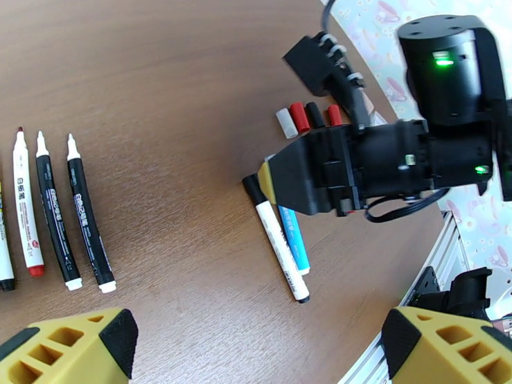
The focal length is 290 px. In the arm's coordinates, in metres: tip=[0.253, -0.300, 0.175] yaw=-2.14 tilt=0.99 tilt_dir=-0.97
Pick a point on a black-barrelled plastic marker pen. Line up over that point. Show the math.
Black-barrelled plastic marker pen: at (50, 206)
Where the gripper would land: (164, 304)
Gap right in the picture ≈ -0.108 m
Gap up in the picture ≈ 0.063 m
Picture right, in the arm's axes = (cos(yaw), sin(yaw)) = (cos(-2.14), sin(-2.14)) = (-0.539, -0.842)
Picture up, in the arm's axes = (-sin(yaw), cos(yaw)) = (0.842, -0.539)
Move = gap right × picture right + gap up × picture up = -0.108 × (-0.539, -0.842) + 0.063 × (0.842, -0.539) = (0.111, 0.057) m
Target = tip + move = (0.253, -0.300) + (0.111, 0.057) = (0.364, -0.243) m
Length of the move = √(0.111² + 0.057²) = 0.125 m
Lined up already (within 0.02 m)? 0.125 ≥ 0.02, so no
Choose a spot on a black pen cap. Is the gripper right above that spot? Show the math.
Black pen cap: at (251, 184)
Where the gripper would land: (164, 304)
Gap right in the picture ≈ 0.077 m
Gap up in the picture ≈ 0.123 m
Picture right, in the arm's axes = (cos(yaw), sin(yaw)) = (cos(-2.14), sin(-2.14)) = (-0.539, -0.842)
Picture up, in the arm's axes = (-sin(yaw), cos(yaw)) = (0.842, -0.539)
Move = gap right × picture right + gap up × picture up = 0.077 × (-0.539, -0.842) + 0.123 × (0.842, -0.539) = (0.062, -0.131) m
Target = tip + move = (0.253, -0.300) + (0.062, -0.131) = (0.315, -0.431) m
Length of the move = √(0.062² + (-0.131)²) = 0.145 m
Lined up (within 0.02 m)? 0.145 ≥ 0.02, so no
